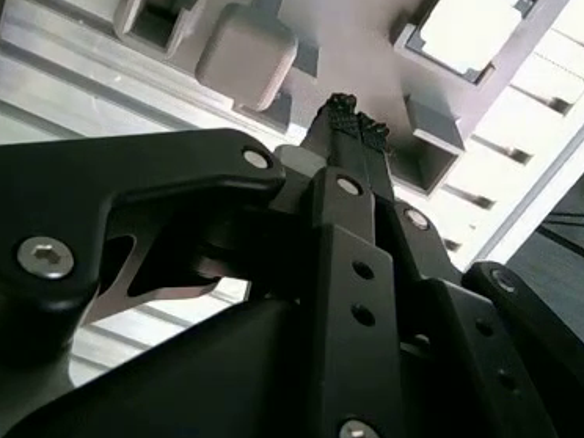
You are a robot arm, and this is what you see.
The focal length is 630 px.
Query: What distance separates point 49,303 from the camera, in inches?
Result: 3 in.
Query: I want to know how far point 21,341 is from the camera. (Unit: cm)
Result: 7 cm.
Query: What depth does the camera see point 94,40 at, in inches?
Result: 14 in.
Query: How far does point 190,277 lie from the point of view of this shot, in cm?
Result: 11 cm.
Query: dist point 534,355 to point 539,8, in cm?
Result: 27 cm.
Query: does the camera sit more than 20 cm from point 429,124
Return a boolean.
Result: True
